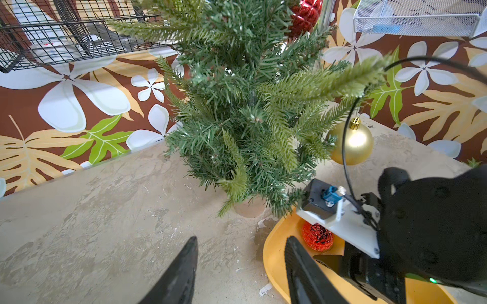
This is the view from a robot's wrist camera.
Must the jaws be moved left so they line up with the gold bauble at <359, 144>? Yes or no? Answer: no
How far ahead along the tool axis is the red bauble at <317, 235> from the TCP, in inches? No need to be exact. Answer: 6 in
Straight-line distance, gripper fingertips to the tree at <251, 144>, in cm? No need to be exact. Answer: 12 cm
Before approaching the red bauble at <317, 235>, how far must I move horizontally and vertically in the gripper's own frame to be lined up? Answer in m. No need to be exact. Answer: 0.13 m right, then 0.18 m down
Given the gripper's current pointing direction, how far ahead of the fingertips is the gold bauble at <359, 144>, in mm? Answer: 133 mm
